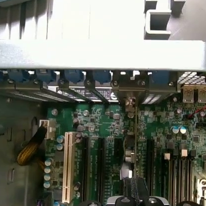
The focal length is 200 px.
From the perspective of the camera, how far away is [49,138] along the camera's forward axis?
0.24m

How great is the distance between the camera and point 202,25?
0.875 feet

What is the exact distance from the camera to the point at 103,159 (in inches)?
9.71

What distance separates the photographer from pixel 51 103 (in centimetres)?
26.8

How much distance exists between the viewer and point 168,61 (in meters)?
0.10

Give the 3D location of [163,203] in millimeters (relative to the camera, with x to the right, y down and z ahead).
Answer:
(30, 50, 94)

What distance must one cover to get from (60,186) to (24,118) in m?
0.10

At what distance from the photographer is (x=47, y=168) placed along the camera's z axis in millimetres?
253

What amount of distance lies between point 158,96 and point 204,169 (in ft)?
0.43

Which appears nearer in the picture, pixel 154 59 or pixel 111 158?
pixel 154 59

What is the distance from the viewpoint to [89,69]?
112mm

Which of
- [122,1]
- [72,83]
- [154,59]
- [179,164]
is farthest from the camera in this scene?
[122,1]

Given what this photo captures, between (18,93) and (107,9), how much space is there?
18.0 centimetres

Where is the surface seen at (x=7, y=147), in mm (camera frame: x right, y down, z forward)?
(-93, 43, 198)

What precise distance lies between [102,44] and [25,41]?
4.3 centimetres

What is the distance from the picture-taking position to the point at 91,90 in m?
0.16

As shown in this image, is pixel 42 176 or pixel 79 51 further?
pixel 42 176

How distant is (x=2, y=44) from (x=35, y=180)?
7.57 inches

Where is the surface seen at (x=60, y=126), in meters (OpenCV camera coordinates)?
(-0.056, 0.031, 0.265)

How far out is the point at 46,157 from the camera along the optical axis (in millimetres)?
263

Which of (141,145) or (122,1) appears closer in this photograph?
(141,145)

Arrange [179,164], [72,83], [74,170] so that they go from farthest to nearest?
[74,170]
[179,164]
[72,83]

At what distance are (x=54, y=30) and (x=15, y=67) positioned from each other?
7.79 inches
